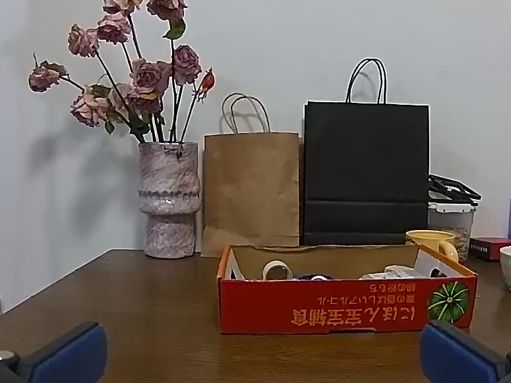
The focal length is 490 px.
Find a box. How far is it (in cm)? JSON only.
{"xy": [341, 304], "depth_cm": 57.8}
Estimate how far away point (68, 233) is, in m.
1.133
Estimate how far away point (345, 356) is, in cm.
51.8
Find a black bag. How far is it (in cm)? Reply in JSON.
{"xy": [364, 152], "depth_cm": 96.8}
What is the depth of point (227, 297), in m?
0.575
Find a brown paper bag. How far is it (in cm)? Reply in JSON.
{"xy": [250, 184], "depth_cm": 103.2}
